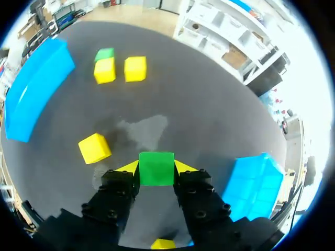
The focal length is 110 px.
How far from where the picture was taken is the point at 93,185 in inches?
4.86

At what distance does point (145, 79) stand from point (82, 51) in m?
0.201

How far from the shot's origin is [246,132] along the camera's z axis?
19.2cm

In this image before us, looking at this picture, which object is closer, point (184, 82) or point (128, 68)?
point (128, 68)

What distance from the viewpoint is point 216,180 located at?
0.153m

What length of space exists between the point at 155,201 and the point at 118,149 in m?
0.096

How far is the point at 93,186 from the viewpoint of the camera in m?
0.122

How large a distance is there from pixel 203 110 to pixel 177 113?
5.2cm

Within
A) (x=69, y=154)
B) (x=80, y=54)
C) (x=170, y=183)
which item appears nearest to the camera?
(x=170, y=183)

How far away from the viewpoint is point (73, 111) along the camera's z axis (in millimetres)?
147

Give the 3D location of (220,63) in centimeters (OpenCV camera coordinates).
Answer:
(74.7, -73.3, 109.8)

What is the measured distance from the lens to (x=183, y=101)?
0.183 m

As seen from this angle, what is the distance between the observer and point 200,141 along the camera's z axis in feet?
0.553

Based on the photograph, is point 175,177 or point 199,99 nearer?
point 175,177

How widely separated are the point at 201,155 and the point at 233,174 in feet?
0.274

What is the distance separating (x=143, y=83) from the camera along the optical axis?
18.1cm

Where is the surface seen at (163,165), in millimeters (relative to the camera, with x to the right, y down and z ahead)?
(2, 40, 97)
